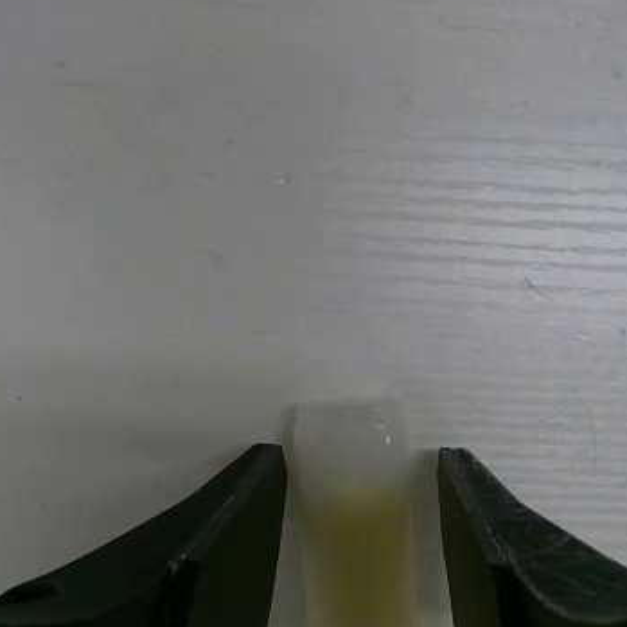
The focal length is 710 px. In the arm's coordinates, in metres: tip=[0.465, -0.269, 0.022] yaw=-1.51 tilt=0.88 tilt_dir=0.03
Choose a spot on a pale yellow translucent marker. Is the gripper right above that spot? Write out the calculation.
Pale yellow translucent marker: pixel (354, 552)
Spot straight below the gripper: (358, 460)
Error right in the image: about -0.001 m
Error up in the image: about -0.019 m
Image right, in the arm's axes = (cos(yaw), sin(yaw)) = (cos(-1.51), sin(-1.51)) = (0.061, -0.998)
Image up, in the arm's axes = (-sin(yaw), cos(yaw)) = (0.998, 0.061)
Move = error right * image right + error up * image up = -0.001 * (0.061, -0.998) + (-0.019) * (0.998, 0.061) = (-0.019, 0.000) m
New position = tip + move = (0.465, -0.269) + (-0.019, 0.000) = (0.446, -0.269) m
Distance to move = sqrt((-0.019)^2 + 0.000^2) = 0.019 m
Lined up (within 0.02 m)? 0.019 < 0.02, so yes
